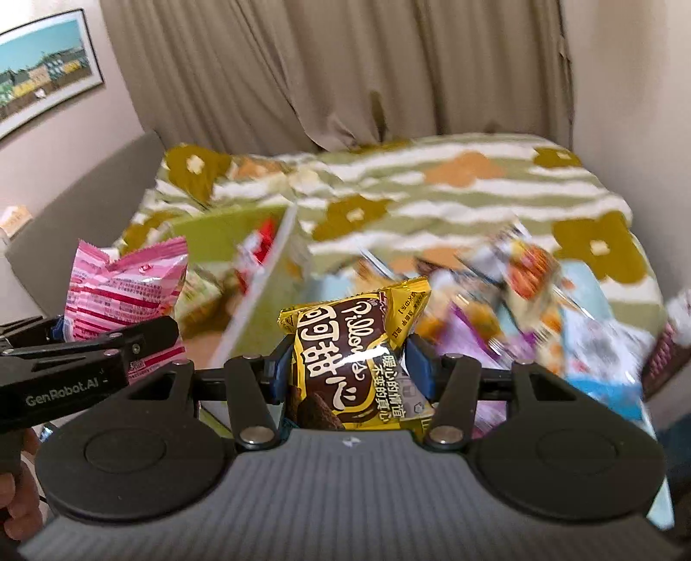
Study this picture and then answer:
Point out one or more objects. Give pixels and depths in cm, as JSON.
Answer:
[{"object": "red packet", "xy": [258, 241], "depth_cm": 40.7}, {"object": "open yellow-green box", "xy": [258, 279], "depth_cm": 32.0}]

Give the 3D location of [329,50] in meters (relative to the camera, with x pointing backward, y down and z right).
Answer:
(-1.107, -0.899, -0.085)

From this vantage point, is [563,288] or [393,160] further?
[393,160]

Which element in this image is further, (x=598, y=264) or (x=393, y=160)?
(x=393, y=160)

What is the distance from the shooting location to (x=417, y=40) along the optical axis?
1063mm

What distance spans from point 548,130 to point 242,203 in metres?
1.39

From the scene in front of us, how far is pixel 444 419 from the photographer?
62 millimetres

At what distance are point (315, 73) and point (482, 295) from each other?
1246 mm

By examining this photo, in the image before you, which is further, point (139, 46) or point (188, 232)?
point (139, 46)

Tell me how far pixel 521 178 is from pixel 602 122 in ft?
1.59

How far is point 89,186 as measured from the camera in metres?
1.01

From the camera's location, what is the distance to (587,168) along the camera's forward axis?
1033 millimetres

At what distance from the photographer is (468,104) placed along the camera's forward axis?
122.0 centimetres

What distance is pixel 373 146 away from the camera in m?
1.33

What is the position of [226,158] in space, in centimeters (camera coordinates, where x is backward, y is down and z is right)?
(-121.9, -46.0, -51.7)

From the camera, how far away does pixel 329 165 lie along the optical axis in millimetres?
1208

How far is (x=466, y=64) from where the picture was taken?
1097mm

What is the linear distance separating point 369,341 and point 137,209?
156.6 centimetres
